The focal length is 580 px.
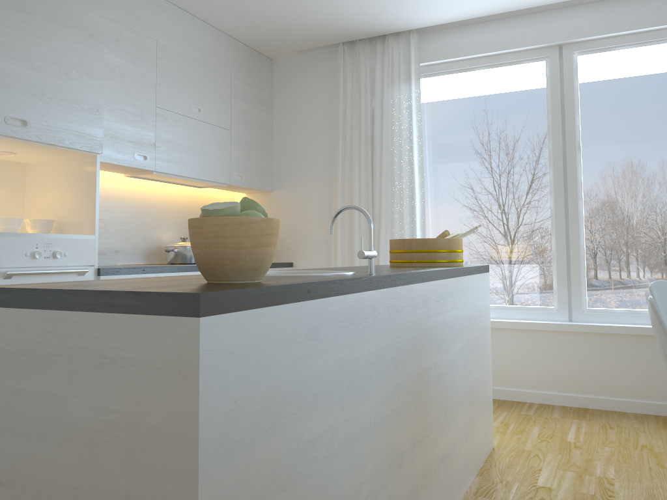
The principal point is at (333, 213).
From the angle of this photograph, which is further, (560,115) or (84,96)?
(560,115)

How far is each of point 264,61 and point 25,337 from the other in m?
4.08

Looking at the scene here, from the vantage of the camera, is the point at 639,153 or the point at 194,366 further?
the point at 639,153

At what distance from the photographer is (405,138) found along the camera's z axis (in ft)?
14.3

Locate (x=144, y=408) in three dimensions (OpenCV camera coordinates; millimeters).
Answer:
(-318, 328, 969)

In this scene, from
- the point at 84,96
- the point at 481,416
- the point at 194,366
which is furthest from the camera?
the point at 84,96

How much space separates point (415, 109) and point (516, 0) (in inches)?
39.7

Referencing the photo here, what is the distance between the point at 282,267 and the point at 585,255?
88.4 inches

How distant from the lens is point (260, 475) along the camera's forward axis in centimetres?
107

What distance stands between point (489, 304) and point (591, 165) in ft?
4.95

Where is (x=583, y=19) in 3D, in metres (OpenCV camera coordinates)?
(1.70, -1.32, 3.92)

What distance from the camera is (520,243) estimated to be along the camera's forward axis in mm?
4098

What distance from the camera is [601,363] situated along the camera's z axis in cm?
374

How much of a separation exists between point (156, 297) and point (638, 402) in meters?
3.62

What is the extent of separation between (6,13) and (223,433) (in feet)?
7.92

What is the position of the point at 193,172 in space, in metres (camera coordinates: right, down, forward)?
(-0.97, -0.28, 4.00)

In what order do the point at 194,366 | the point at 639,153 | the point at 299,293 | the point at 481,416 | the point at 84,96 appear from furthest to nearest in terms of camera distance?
the point at 639,153 > the point at 84,96 > the point at 481,416 > the point at 299,293 > the point at 194,366

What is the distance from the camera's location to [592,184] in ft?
12.8

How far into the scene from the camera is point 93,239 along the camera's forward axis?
9.80 feet

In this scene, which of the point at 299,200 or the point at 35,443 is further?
the point at 299,200

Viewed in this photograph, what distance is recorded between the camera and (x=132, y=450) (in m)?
0.97

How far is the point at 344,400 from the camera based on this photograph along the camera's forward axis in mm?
1404

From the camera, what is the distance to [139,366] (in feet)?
3.21
